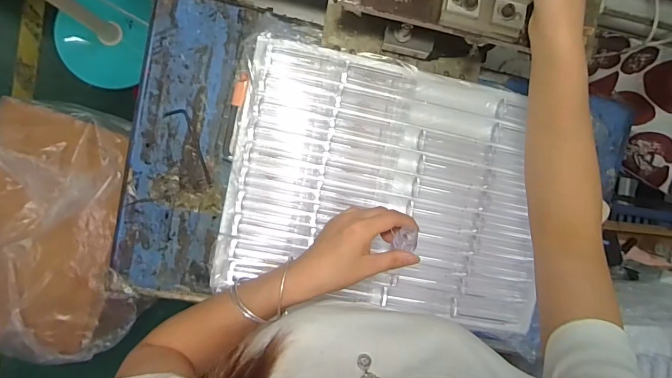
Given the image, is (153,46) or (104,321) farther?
(104,321)

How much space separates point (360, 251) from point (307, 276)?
0.055 metres

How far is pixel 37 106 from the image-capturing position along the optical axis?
2.608 feet

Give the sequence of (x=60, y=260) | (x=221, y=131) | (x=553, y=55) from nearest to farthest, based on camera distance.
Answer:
1. (x=553, y=55)
2. (x=221, y=131)
3. (x=60, y=260)

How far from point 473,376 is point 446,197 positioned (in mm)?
252

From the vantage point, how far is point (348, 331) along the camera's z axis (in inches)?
11.42

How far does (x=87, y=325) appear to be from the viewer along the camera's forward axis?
83.1 cm

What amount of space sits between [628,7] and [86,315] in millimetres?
1023

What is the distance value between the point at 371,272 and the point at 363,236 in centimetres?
3.7

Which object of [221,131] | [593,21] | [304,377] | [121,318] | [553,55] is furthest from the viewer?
[121,318]

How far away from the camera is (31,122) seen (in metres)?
0.769

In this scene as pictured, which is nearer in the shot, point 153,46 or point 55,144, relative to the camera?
point 153,46

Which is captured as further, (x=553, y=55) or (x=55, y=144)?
(x=55, y=144)

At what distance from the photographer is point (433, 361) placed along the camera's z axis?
279 millimetres

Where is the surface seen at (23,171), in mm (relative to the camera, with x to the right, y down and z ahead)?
(-573, -34, 768)

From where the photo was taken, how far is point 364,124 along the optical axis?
48.0cm

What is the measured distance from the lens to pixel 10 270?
2.469ft

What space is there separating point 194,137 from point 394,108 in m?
0.264

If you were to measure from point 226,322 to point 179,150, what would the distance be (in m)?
0.239

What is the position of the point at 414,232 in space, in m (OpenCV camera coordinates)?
(0.080, 0.044, 0.399)

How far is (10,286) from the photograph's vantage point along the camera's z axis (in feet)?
2.489

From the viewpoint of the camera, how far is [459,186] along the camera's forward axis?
19.30 inches

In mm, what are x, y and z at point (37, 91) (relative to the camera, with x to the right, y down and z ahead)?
(-783, -260, 1091)
